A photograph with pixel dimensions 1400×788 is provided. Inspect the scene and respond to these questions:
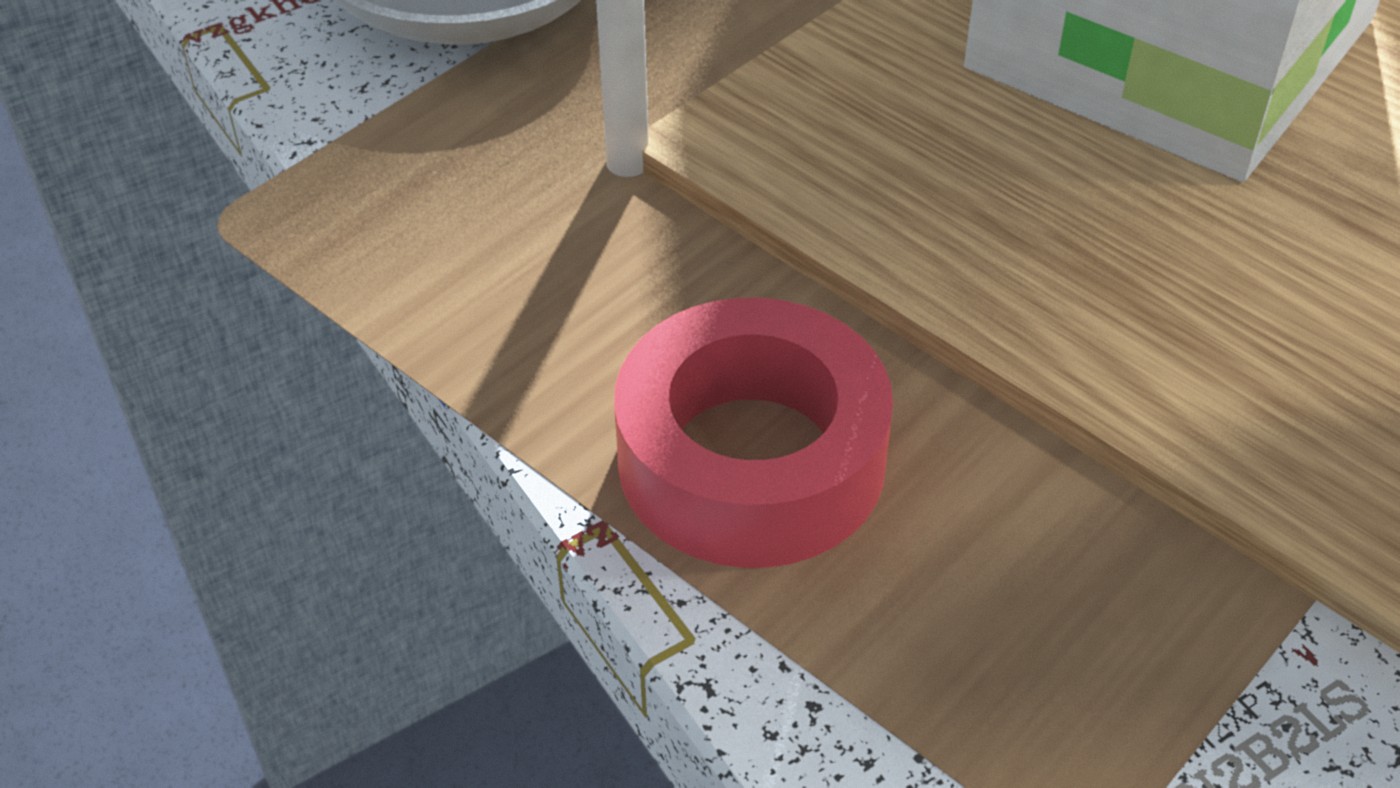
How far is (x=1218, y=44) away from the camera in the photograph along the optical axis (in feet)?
1.18

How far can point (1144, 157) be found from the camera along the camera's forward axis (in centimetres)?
38.4

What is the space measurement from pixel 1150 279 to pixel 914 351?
53mm

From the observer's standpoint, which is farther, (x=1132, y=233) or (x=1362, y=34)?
(x=1362, y=34)

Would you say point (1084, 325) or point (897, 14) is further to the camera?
point (897, 14)

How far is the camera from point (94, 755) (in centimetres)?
133.3

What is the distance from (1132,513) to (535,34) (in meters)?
0.20

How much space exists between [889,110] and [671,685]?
161mm

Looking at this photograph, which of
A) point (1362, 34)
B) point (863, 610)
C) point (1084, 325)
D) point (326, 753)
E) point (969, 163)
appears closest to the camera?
point (863, 610)

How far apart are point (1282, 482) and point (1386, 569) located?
0.081 feet

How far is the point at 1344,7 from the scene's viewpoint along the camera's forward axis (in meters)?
0.38

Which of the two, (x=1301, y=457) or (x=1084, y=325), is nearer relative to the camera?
(x=1301, y=457)

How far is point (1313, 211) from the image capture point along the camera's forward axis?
37.1 cm

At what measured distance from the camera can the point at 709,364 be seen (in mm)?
332

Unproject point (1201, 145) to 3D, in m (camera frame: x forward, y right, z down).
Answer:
(0.378, 0.112, -0.056)

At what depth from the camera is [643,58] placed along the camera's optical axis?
369mm

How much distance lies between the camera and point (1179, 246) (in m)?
0.36

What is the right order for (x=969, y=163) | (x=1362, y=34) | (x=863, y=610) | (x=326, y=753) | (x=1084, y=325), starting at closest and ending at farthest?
(x=863, y=610), (x=1084, y=325), (x=969, y=163), (x=1362, y=34), (x=326, y=753)

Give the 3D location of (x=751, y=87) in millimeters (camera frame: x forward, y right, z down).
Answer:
(402, 12, -73)

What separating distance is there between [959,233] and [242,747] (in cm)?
110.2

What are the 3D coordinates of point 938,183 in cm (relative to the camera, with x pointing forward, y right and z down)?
(37.8, 5.3, -4.7)

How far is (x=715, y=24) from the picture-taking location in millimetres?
430

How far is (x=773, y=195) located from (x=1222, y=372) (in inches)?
4.09
